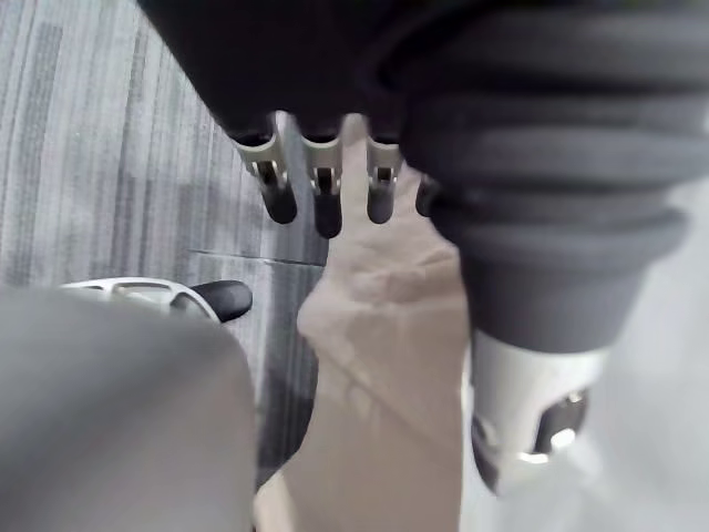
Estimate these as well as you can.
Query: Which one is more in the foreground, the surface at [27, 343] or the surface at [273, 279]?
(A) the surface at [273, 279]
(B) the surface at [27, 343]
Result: B
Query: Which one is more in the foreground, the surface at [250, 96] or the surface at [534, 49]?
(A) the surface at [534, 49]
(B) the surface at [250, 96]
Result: A
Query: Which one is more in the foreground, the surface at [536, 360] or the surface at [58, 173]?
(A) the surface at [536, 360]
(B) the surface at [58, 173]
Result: A
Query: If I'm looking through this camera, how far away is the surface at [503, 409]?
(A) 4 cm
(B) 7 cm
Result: B
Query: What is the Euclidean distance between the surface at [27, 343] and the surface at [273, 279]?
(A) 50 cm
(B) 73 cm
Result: A
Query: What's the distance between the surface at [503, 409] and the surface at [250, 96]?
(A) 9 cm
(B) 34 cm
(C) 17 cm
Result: A
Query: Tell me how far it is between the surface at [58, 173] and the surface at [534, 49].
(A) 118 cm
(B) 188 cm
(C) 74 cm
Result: C
